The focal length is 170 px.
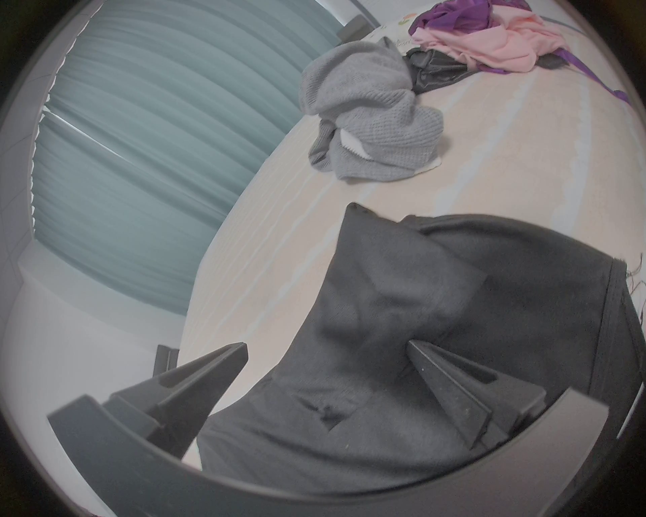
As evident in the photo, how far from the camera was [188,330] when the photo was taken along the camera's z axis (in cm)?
60.6

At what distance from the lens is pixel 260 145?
3.509ft

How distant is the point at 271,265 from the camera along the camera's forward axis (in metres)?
0.251

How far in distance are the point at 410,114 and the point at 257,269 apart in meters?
0.285

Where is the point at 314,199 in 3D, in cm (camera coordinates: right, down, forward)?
(-1.2, -8.3, 24.1)

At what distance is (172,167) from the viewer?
93.3 cm

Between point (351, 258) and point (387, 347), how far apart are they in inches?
2.67

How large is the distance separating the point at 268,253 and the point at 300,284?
0.116m

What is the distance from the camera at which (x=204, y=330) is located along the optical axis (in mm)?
399

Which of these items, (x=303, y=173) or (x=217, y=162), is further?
(x=217, y=162)

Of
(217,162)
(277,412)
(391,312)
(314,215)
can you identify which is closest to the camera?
(391,312)

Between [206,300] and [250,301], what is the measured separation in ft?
1.270

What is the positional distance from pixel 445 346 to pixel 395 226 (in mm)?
81

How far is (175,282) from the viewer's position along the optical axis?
61.13 inches

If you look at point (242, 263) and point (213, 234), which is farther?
point (213, 234)

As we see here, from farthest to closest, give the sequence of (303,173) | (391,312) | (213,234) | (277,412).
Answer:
(213,234)
(303,173)
(277,412)
(391,312)

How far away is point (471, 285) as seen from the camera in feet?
0.235

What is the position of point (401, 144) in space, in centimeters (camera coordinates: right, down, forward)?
(6.0, -8.6, 11.1)

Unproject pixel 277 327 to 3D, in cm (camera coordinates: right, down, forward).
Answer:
(-5.0, 7.6, 18.1)

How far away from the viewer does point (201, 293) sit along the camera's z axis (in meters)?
0.641

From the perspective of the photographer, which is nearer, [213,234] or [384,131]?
[384,131]

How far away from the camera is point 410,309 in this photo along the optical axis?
9.1cm

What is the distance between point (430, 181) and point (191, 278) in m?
2.110
